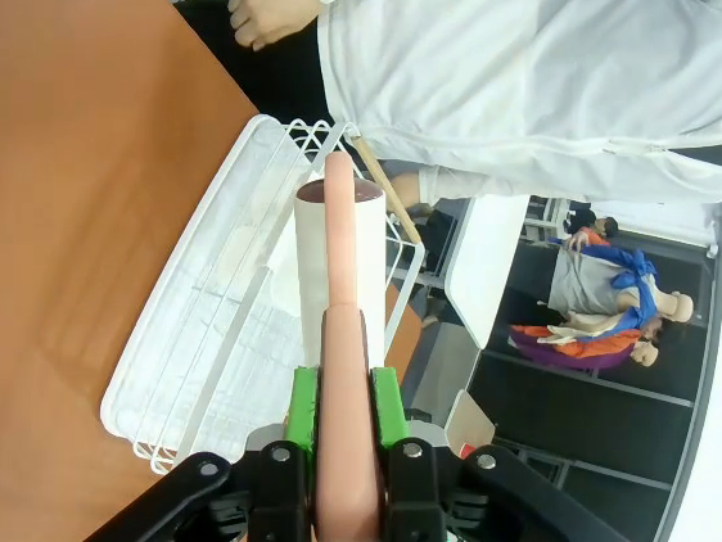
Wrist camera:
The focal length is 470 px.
> How far away does the point at (681, 35) sit from the point where this was shot in metres?
0.398 meters
> Give me the depth of the point at (19, 156). (Unit: metres)
0.314 meters
> Of the point at (456, 308) and the point at (589, 71), which has the smaller depth?
The point at (589, 71)
